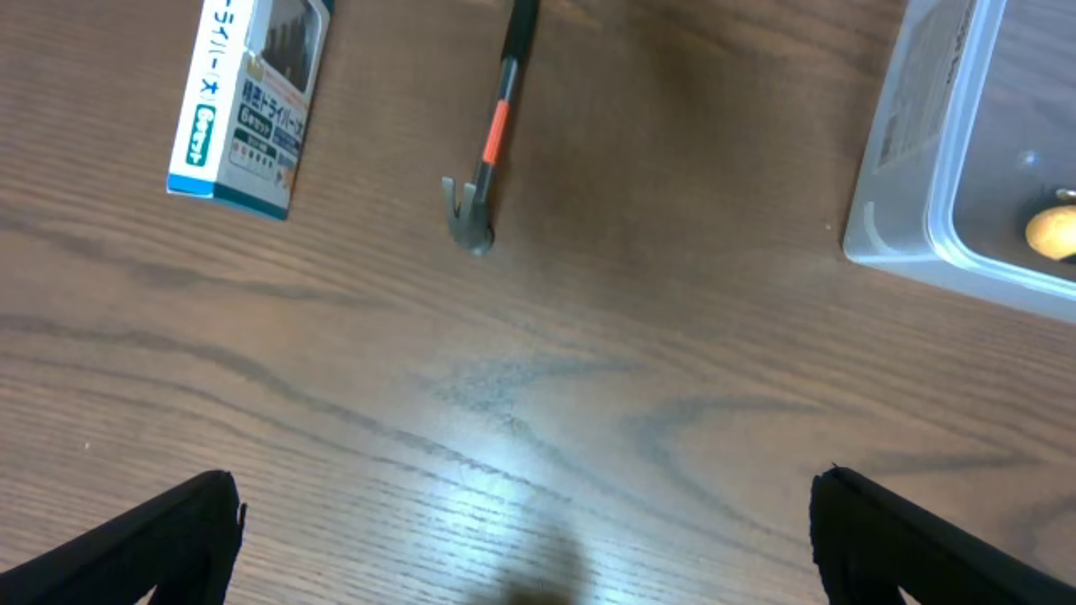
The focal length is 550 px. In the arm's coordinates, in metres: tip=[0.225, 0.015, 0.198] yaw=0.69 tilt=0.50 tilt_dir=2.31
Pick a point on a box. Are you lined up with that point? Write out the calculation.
Box: at (237, 150)
Where the gripper would land: (549, 380)
Gap right in the image: about -0.144 m
Gap up in the image: about 0.110 m
Image right, in the arm's axes = (cos(yaw), sin(yaw)) = (cos(0.69), sin(0.69)) = (0.771, 0.637)
Image up, in the arm's axes = (-sin(yaw), cos(yaw)) = (-0.637, 0.771)
Move = gap right * image right + gap up * image up = -0.144 * (0.771, 0.637) + 0.110 * (-0.637, 0.771) = (-0.181, -0.007) m
New position = tip + move = (0.225, 0.015) + (-0.181, -0.007) = (0.044, 0.008) m
Length of the move = sqrt((-0.181)^2 + (-0.007)^2) = 0.181 m
Lined up (within 0.02 m)? 0.181 >= 0.02, so no
